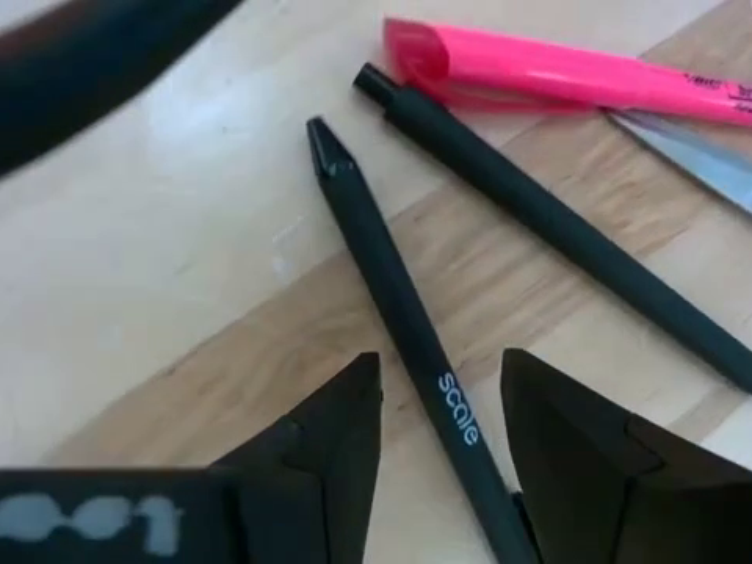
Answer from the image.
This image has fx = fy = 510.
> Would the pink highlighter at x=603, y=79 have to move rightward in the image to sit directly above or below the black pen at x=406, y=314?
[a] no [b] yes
a
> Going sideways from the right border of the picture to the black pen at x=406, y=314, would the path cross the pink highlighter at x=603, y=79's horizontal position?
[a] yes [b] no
a
